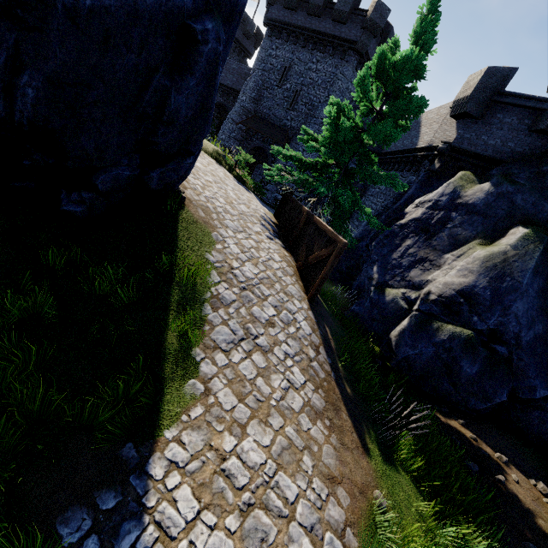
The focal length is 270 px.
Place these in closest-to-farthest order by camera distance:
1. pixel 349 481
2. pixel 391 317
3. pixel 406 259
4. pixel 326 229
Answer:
1. pixel 349 481
2. pixel 326 229
3. pixel 391 317
4. pixel 406 259

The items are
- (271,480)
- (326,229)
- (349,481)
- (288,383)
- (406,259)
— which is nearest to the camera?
(271,480)

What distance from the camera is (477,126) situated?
1264 centimetres

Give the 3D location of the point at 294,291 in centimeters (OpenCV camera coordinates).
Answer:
(55, 48, 755)

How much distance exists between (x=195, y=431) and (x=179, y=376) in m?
0.90

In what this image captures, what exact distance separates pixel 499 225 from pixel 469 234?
1005mm

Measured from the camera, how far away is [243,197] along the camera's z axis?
11.5 meters

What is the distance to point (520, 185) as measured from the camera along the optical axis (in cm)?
1051

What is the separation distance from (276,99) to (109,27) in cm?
2717

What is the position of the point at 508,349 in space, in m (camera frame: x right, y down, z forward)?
(7.20, 2.33, 8.43)

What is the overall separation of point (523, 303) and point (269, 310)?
26.5 feet

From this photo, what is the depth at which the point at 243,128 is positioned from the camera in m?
28.0

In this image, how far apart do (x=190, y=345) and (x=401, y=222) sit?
10.8 metres

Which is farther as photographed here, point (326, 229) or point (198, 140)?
point (326, 229)

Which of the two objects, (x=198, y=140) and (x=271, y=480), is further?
(x=198, y=140)

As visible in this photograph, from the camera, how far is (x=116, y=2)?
292 centimetres

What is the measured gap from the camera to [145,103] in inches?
163

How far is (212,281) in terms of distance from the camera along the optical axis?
5.84m

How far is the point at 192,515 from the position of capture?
3.18m

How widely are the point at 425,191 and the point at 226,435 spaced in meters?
14.5

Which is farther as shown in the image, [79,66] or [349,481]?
[349,481]

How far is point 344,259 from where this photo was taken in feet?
48.7

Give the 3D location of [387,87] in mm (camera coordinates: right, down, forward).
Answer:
(4532, -7439, 10945)
